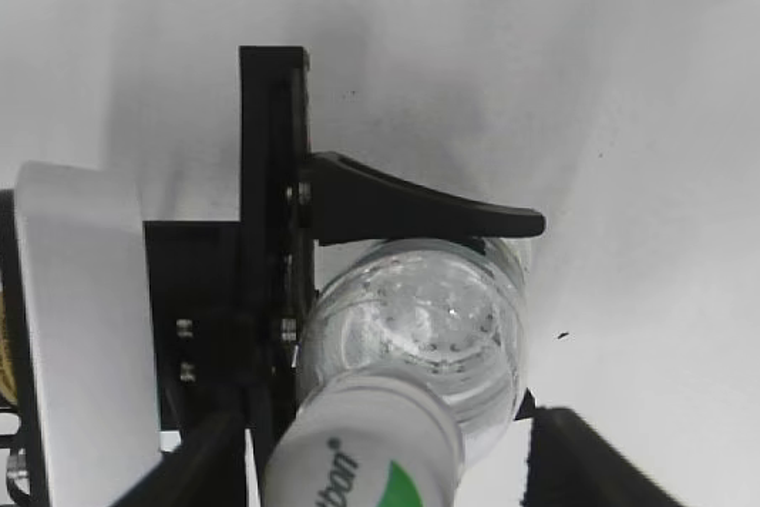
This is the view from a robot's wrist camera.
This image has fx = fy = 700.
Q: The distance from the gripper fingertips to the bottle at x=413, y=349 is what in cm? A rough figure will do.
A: 4
